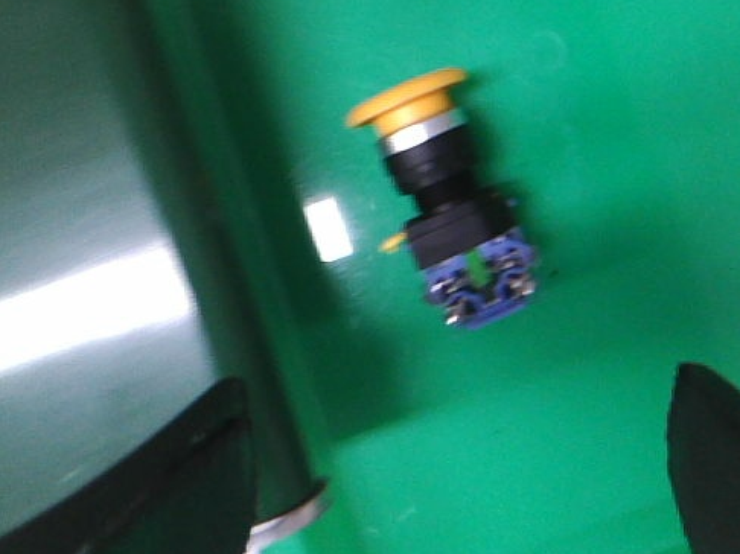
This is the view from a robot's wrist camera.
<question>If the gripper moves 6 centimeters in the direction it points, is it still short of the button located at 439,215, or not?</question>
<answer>yes</answer>
